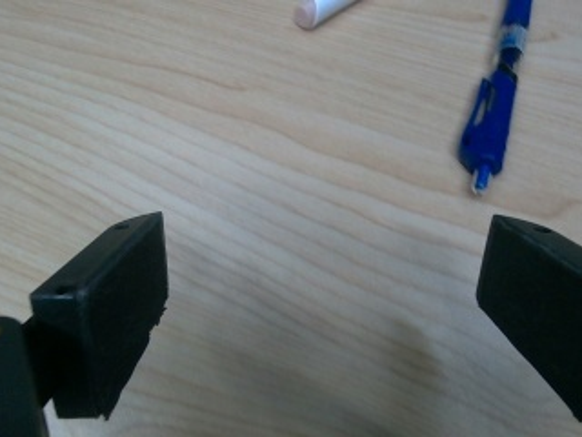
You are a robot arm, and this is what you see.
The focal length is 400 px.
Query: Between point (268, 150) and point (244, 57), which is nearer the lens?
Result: Point (268, 150)
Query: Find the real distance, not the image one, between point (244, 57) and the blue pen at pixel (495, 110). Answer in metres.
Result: Approx. 0.107 metres
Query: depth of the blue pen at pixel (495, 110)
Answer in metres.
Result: Approx. 0.151 metres
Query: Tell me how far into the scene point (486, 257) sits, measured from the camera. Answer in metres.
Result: Approx. 0.093 metres
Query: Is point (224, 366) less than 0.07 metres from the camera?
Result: Nope
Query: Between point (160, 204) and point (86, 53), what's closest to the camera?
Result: Point (160, 204)
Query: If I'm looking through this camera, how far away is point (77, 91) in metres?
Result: Approx. 0.166 metres
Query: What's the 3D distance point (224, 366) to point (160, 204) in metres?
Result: Approx. 0.061 metres
